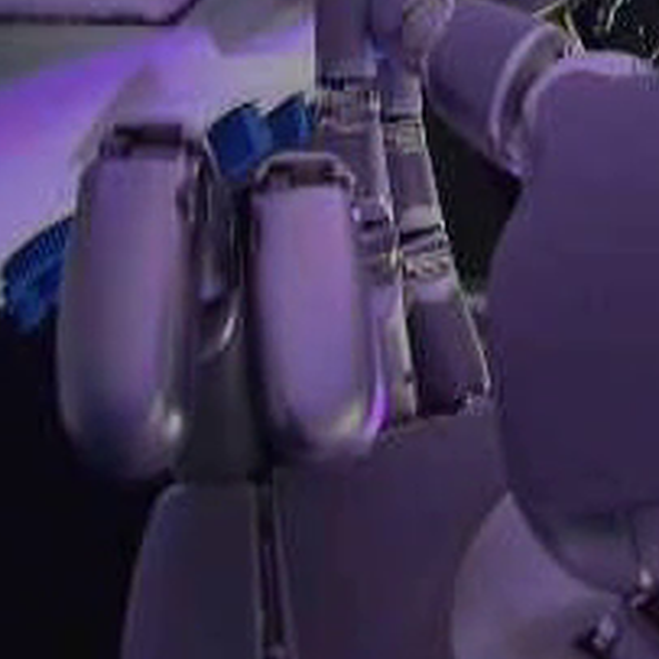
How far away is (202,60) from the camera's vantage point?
11.8 centimetres

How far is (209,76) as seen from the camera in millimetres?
132

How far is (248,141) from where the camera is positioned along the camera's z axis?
168 mm

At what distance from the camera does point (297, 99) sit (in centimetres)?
19.8
